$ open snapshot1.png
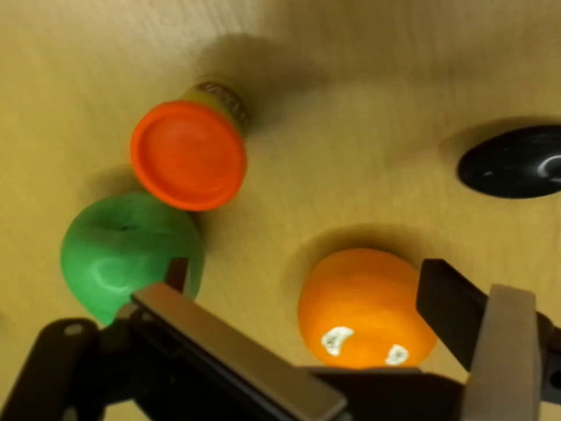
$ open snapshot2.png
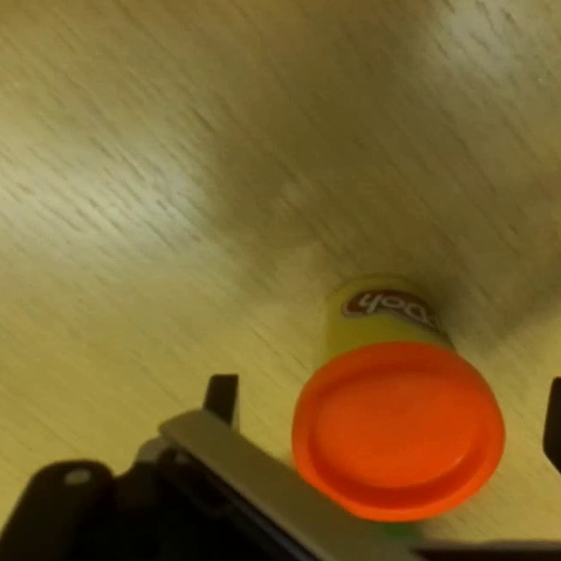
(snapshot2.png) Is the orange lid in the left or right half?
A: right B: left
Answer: A
